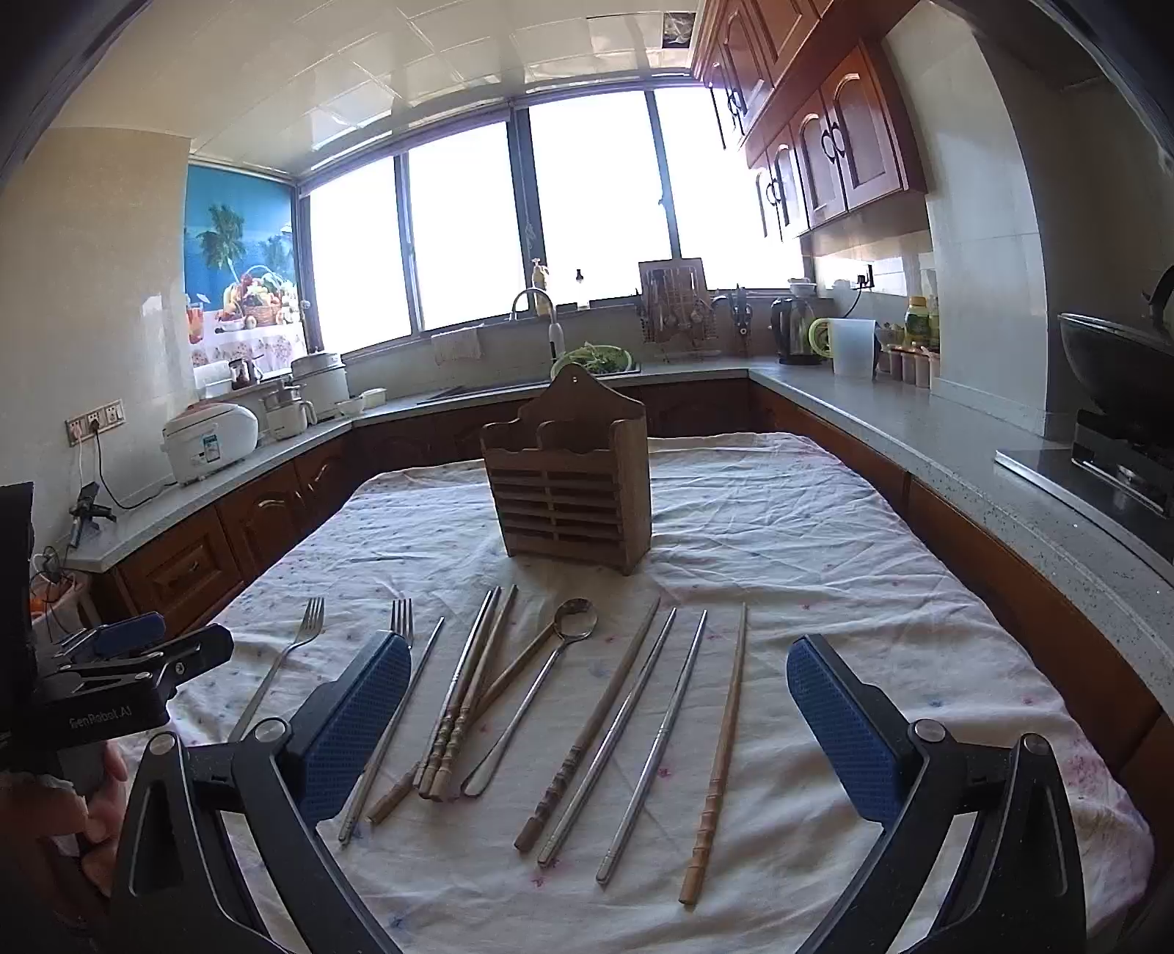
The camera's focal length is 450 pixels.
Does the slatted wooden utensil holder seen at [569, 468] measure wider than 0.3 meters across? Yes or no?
No

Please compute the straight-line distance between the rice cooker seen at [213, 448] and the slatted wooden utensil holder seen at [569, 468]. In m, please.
1.323 meters

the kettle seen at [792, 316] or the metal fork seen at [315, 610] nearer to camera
The metal fork

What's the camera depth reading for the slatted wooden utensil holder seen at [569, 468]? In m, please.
0.396 meters

